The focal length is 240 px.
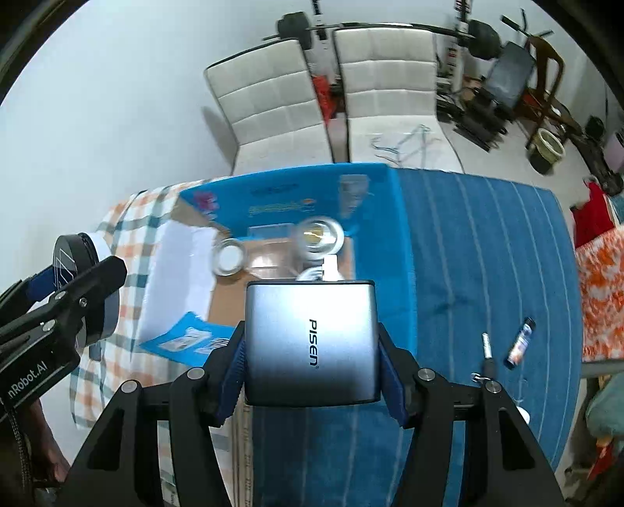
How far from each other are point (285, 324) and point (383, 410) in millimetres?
275

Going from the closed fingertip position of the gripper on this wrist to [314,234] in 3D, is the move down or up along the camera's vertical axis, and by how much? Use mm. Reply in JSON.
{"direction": "up", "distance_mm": 75}

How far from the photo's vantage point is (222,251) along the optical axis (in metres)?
0.374

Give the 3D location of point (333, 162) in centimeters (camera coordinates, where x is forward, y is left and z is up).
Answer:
(82.0, -8.8, 37.3)

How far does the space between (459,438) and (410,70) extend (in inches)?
42.63

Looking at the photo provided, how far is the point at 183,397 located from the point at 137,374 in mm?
471

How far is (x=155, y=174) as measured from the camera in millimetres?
704

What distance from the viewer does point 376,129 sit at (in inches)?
32.34

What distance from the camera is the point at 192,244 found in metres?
0.360

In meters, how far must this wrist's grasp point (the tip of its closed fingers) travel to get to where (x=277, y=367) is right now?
0.043

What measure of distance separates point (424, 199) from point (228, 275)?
0.342m

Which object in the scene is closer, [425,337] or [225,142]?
[425,337]

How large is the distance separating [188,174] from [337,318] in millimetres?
1035

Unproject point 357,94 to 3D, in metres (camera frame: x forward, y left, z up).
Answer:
(0.762, -0.189, 0.669)

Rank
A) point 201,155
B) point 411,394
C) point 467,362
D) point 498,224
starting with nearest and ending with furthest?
point 411,394, point 467,362, point 498,224, point 201,155

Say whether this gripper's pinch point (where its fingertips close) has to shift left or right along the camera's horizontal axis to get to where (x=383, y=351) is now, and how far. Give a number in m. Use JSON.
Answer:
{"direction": "right", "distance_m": 0.029}

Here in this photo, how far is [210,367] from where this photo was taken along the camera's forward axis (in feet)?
0.257

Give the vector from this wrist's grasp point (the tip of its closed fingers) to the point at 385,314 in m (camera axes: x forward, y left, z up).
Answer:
(0.133, -0.085, -0.021)

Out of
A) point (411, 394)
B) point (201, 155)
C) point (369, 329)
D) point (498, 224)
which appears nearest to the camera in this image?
point (411, 394)

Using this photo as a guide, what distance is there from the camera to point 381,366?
0.090 meters

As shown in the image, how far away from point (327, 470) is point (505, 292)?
0.385 metres

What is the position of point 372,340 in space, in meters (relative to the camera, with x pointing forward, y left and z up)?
(0.092, -0.026, -0.031)

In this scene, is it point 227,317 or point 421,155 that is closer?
point 227,317

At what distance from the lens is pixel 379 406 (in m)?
0.277

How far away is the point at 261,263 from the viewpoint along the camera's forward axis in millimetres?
373

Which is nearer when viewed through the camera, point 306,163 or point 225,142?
point 306,163

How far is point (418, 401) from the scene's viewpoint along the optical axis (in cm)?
6.4
